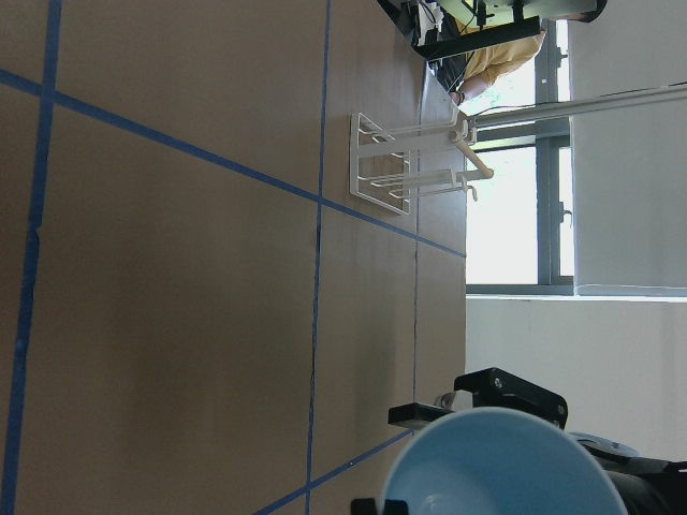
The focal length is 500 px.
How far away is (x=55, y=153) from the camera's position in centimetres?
37.6

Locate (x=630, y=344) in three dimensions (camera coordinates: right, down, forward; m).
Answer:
(1.284, 0.379, 2.232)

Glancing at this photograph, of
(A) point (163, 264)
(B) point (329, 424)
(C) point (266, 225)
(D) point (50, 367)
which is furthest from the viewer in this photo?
(B) point (329, 424)

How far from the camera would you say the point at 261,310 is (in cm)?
59.3

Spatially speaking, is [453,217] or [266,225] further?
[453,217]

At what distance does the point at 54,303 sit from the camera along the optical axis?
37.5cm

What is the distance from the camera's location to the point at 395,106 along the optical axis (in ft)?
3.183

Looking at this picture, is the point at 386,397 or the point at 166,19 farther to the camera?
the point at 386,397

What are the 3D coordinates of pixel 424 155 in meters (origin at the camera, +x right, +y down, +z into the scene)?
(0.180, -0.237, 1.120)

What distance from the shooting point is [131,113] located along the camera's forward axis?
1.437ft

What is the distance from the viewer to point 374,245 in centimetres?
87.6

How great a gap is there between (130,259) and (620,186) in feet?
7.968

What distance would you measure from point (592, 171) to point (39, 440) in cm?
253.8

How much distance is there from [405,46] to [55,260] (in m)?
0.852

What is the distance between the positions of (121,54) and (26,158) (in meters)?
0.133

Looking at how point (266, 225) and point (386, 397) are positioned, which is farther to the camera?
point (386, 397)

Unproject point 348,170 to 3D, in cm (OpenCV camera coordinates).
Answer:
(0.7, -14.4, 79.4)

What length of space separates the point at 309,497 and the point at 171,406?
0.992 ft

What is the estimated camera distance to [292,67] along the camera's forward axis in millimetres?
661

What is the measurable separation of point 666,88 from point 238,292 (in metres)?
1.191

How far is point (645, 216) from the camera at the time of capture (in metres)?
2.275

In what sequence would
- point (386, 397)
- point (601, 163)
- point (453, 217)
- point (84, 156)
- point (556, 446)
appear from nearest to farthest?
1. point (556, 446)
2. point (84, 156)
3. point (386, 397)
4. point (453, 217)
5. point (601, 163)

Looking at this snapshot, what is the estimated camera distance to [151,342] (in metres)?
0.453
